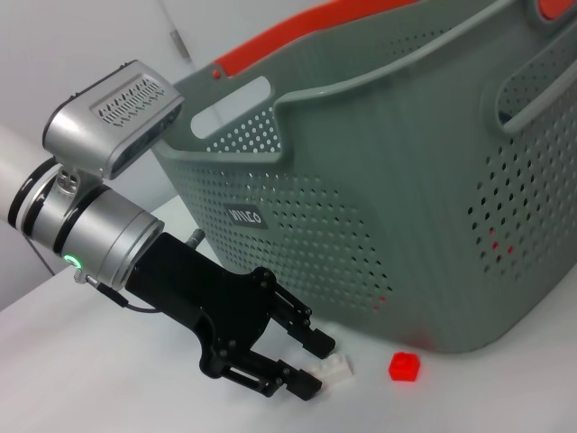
| the grey-green storage bin at (x=361, y=180) camera range | 12 inches |
| far object the small white block at (x=335, y=366) vs the spot at (x=102, y=311) | the spot at (x=102, y=311) |
| 3D dist the spot at (x=102, y=311) to the grey-green storage bin at (x=361, y=180) | 17 inches |
| the small red block at (x=405, y=366) z distance from camera | 14 inches |
| the small red block at (x=405, y=366)–the small white block at (x=335, y=366) distance | 2 inches |
| nearer to lens (the spot at (x=452, y=42) / the spot at (x=432, y=367)) | the spot at (x=452, y=42) |
| measured depth of the spot at (x=23, y=373) | 23 inches |
